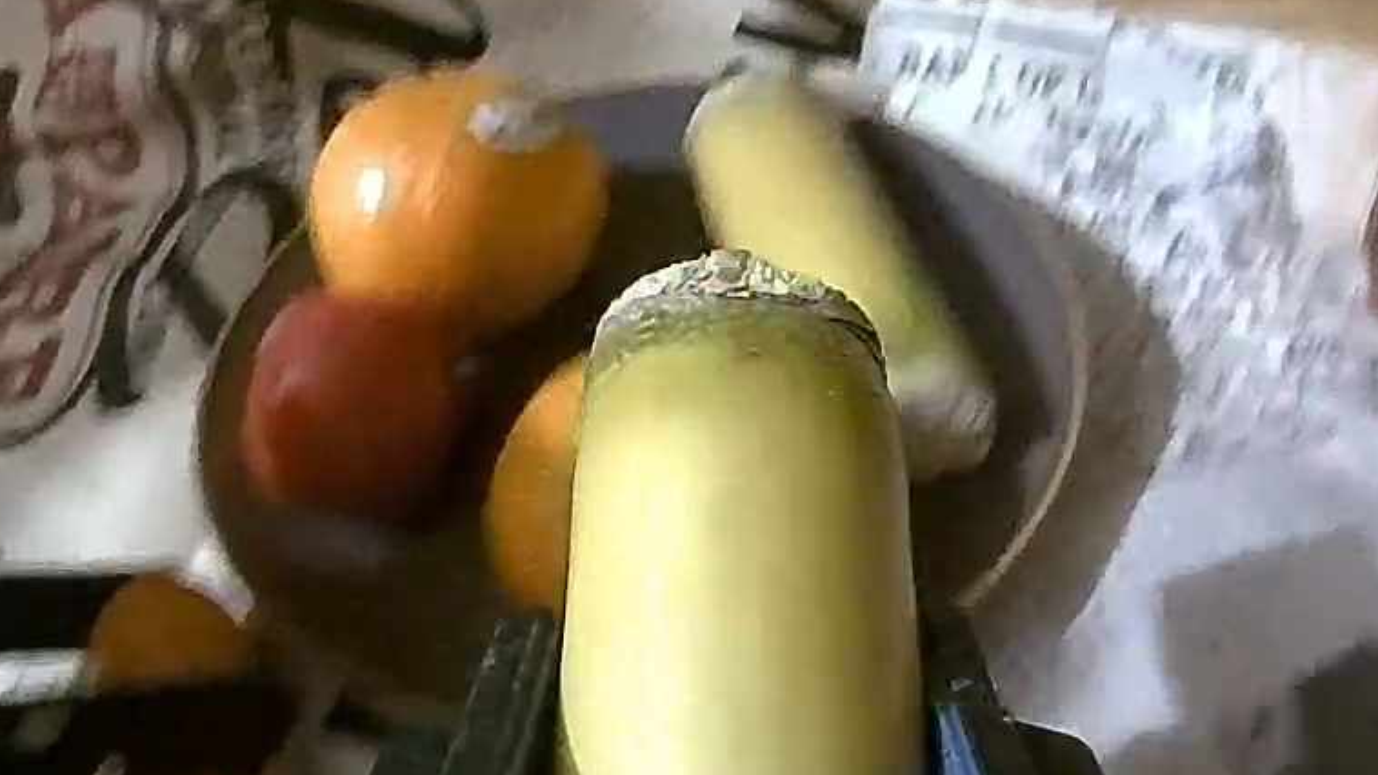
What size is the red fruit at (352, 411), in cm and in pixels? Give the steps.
Real size ≈ 4.1 cm
Edge pixels: (335, 510), (373, 301)
Size in the image = sqrt((373 - 335)^2 + (510 - 301)^2) = 212 px
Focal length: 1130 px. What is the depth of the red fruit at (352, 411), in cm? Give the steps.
Depth = focal length * real size / size in the image = 1130 * 4.1 / 212 = 21.9 cm
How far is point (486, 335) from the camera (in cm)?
24.7
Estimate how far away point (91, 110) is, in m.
0.31
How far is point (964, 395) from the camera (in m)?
0.20
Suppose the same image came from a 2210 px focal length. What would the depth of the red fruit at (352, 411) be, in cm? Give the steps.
Depth = focal length * real size / size in the image = 2210 * 4.1 / 212 = 42.7 cm
